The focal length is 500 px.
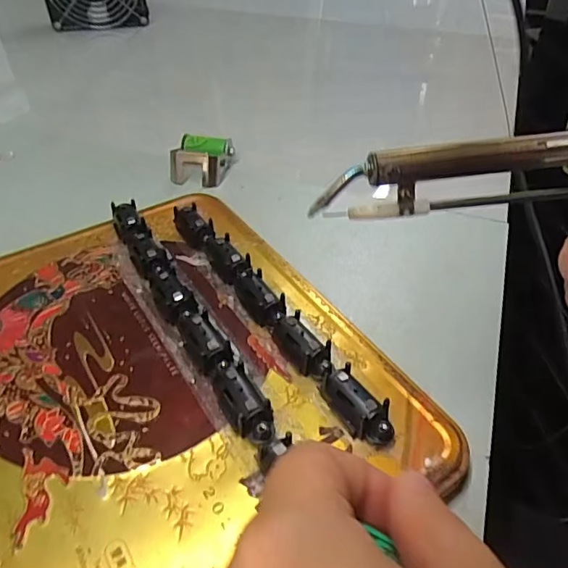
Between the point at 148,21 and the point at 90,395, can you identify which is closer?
the point at 90,395

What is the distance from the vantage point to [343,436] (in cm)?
20.4

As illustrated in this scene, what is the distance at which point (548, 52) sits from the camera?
614 millimetres

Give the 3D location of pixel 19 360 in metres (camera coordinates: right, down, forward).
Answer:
(-0.122, 0.035, 0.233)

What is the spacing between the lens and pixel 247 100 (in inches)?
31.82

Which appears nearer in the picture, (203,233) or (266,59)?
(203,233)

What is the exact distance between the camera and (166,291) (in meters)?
0.251

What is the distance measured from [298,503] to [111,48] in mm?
725

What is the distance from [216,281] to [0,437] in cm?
12.3

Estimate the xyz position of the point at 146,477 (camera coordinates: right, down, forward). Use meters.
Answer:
(-0.052, 0.074, 0.193)

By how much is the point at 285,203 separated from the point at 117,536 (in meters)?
0.241

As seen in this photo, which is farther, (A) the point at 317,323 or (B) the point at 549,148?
(A) the point at 317,323

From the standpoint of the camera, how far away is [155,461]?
196 millimetres

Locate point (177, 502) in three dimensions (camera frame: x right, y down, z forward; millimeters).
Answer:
(-39, 81, 186)

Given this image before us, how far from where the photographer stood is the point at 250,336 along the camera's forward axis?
24.4 cm

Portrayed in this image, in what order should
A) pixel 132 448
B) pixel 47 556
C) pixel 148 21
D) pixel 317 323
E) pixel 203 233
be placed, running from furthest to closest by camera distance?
pixel 148 21 → pixel 203 233 → pixel 317 323 → pixel 132 448 → pixel 47 556

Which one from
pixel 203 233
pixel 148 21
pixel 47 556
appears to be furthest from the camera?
pixel 148 21

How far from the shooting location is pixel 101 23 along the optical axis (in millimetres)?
651

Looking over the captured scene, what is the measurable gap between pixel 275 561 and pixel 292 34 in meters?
0.726

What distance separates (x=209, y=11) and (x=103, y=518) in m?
0.689

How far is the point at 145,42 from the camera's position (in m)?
0.689

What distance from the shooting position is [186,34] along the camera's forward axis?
2.298 feet

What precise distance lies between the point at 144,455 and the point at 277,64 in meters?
0.675
